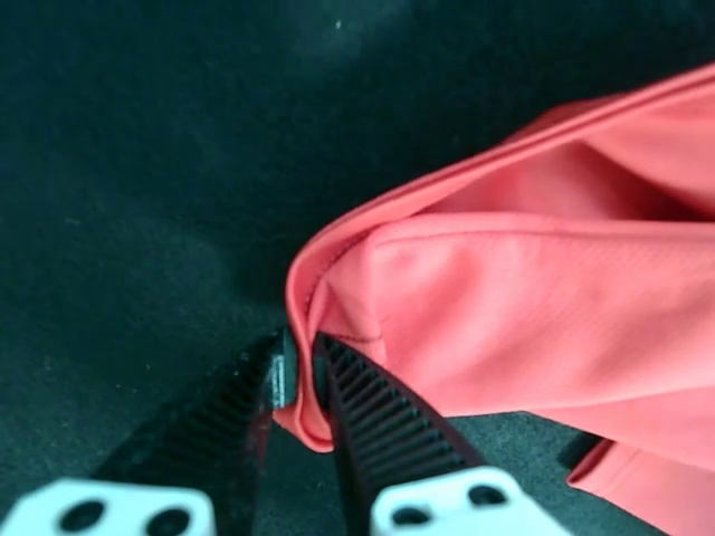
(1) Give the depth of point column 365, row 104 relative to the camera. Measure in millimeters.
Solution: Looks like 142 mm.
(2) If you measured straight from point column 248, row 238 to the black table at column 134, row 169 with a ruler, what would you get in millimeters?
Solution: 40 mm
(3) Estimate how far from the lens the black table at column 134, row 169 is. Measure in millimeters.
Solution: It's 154 mm away.
(4) Say the depth of point column 594, row 430. Measure in millimeters.
Solution: Roughly 154 mm.
(5) For this image, is point column 372, row 127 less than 70 mm away from the camera?
Solution: No.
(6) Compute the depth of point column 390, row 97 in camera coordinates. Measure in millimeters.
Solution: About 140 mm.
